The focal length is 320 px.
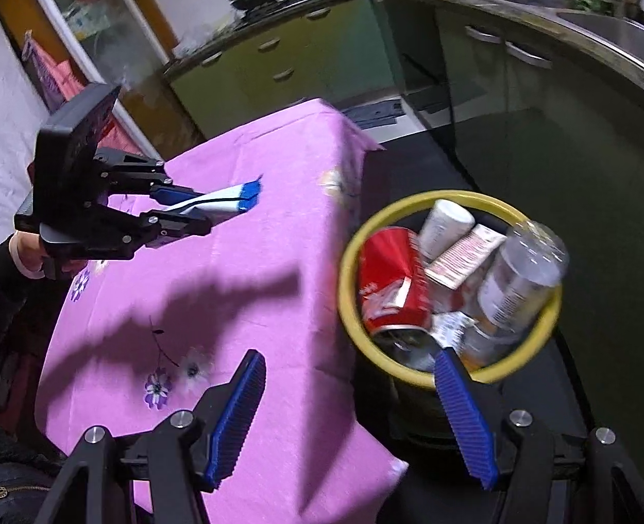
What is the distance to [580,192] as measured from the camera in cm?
44.4

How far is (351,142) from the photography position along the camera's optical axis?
0.481 meters

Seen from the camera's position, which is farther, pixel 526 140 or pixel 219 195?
pixel 526 140

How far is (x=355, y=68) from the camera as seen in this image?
1.655m

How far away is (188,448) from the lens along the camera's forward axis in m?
0.066

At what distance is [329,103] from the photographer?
183.4 cm

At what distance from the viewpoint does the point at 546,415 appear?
0.633 metres

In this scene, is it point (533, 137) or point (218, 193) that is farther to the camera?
point (533, 137)

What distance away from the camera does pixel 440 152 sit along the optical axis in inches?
54.09

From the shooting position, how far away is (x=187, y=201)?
218mm

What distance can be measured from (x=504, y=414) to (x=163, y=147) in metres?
1.781

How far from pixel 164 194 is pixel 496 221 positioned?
340 mm

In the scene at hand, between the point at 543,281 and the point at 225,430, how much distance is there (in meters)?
0.254

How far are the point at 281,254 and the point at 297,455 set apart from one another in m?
0.195

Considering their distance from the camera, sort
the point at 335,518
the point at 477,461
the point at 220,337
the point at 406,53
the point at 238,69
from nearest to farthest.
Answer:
the point at 477,461
the point at 335,518
the point at 220,337
the point at 406,53
the point at 238,69

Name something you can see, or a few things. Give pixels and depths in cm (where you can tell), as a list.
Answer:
- white tube (444,227): 32.5 cm
- red soda can (393,281): 28.8 cm
- clear plastic bottle (519,273)

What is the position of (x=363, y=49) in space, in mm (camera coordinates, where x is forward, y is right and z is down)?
(1550, 216, -1248)

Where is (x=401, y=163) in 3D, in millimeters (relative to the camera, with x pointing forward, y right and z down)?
(1413, 368, -466)
